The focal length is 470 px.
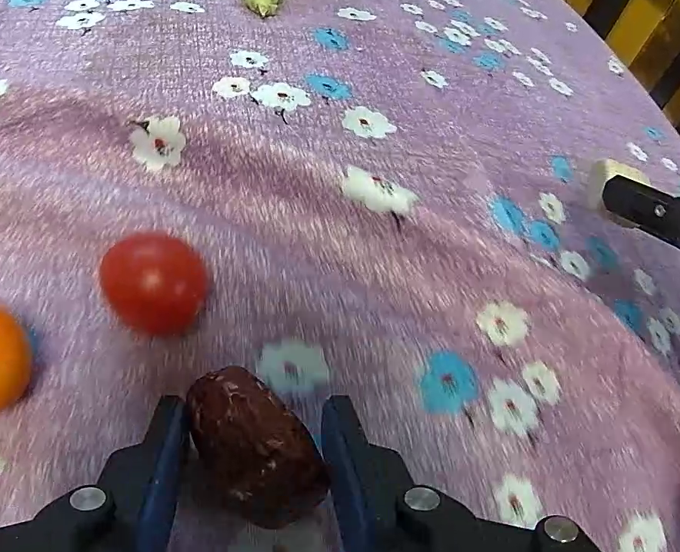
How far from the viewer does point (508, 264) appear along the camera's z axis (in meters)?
0.17

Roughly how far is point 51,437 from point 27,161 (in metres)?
0.10

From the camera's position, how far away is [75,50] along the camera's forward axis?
19.6 cm

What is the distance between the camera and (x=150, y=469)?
81 millimetres

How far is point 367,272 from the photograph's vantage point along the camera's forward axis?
170mm

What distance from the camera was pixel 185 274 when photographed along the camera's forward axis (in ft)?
0.41

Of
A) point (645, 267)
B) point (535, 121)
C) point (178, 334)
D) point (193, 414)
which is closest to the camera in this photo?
point (193, 414)

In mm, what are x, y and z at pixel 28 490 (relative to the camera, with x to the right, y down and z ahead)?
(-81, 59, 98)

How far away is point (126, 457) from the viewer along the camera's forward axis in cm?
8.4

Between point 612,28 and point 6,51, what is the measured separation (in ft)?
4.83

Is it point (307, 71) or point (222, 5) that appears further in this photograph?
point (222, 5)

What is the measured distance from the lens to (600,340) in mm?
176

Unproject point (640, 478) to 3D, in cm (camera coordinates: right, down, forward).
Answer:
(13.7, 8.5, 16.5)

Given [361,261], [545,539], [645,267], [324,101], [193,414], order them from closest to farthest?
[545,539] → [193,414] → [361,261] → [324,101] → [645,267]

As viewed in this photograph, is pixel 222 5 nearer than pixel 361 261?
No

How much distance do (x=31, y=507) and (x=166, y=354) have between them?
61 mm

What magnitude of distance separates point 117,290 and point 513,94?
29.5cm

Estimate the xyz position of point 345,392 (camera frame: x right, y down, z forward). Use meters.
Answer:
(0.002, 0.036, 0.146)

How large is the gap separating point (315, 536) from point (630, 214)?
0.20 m

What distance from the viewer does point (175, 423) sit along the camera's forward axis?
0.10 m

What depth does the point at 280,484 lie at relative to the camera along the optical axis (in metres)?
0.10

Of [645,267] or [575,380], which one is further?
[645,267]

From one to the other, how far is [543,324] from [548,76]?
0.28m
